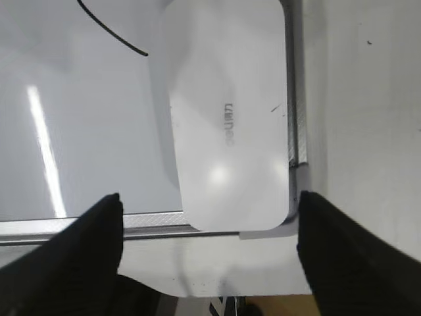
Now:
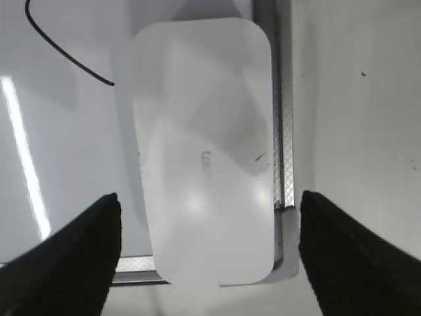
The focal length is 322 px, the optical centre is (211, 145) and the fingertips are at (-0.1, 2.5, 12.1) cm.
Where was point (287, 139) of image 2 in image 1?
[300, 101]
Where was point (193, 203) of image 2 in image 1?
[216, 156]
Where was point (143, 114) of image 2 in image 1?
[174, 71]
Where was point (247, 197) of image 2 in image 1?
[264, 149]
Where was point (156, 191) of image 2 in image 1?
[184, 142]
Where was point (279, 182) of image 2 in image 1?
[294, 141]
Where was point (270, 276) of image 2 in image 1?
[283, 229]
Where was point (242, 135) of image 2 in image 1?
[260, 88]
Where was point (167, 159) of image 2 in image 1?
[194, 112]
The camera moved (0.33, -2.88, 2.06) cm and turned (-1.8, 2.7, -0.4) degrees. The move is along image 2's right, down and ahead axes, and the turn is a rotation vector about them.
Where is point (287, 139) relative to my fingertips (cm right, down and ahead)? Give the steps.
In image 1: (300, 101)
Lens distortion: small
With the camera's turn undone = (300, 101) rotated by (1.8, -2.7, 0.4) degrees = (285, 92)
Shift in y = 92 - 139 = -47 px
Pixels from centre = 92 - 145 = -53 px
Depth = (focal length * move down - pixels from centre * move ahead) / shift = (322 * (-2.88) - (-53) * 2.06) / (-47) = (-927.36 - (-109.18)) / (-47) = -818.18 / (-47) = 17.4 cm
Right of the camera = (x - centre x) * depth / focal length = (287 - 211) * 17.4 / 322 = 4.1 cm
Down from the camera = (y - centre y) * depth / focal length = (139 - 145) * 17.4 / 322 = -0.3 cm
Offset = (right, down, depth) - fingertips = (4.1, -0.3, 17.4) - (-0.1, 2.5, 12.1) = (4.2, -2.8, 5.3) cm
Would the fingertips close on that exact spot? no
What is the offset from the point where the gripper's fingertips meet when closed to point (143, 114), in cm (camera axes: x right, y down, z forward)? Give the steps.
In image 1: (174, 71)
Lens distortion: small
With the camera's turn undone = (174, 71) rotated by (1.8, -2.7, 0.4) degrees = (159, 59)
Shift in y = 59 - 114 = -55 px
Pixels from centre = 59 - 145 = -86 px
Depth = (focal length * move down - pixels from centre * move ahead) / shift = (322 * (-2.88) - (-86) * 2.06) / (-55) = (-927.36 - (-177.16)) / (-55) = -750.2 / (-55) = 13.6 cm
Right of the camera = (x - centre x) * depth / focal length = (143 - 211) * 13.6 / 322 = -2.9 cm
Down from the camera = (y - centre y) * depth / focal length = (114 - 145) * 13.6 / 322 = -1.3 cm
Offset = (right, down, depth) - fingertips = (-2.9, -1.3, 13.6) - (-0.1, 2.5, 12.1) = (-2.8, -3.8, 1.5) cm
Would the fingertips close on that exact spot? no
